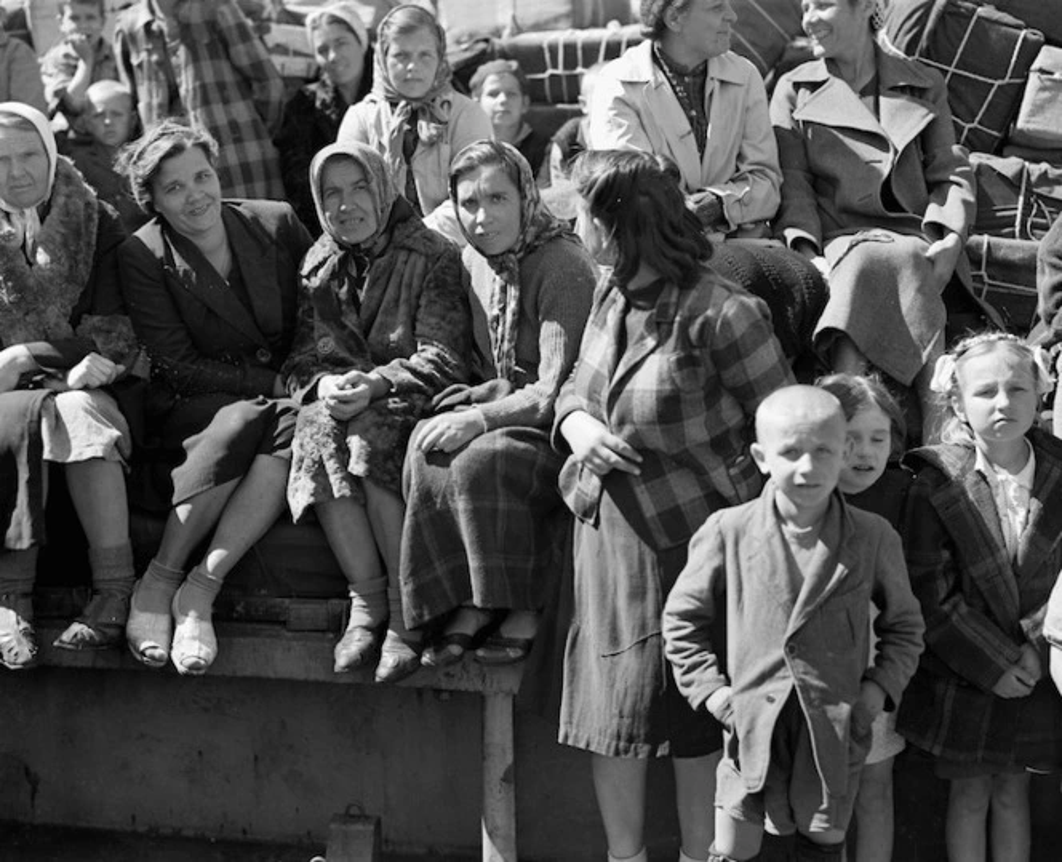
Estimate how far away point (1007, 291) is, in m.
5.121
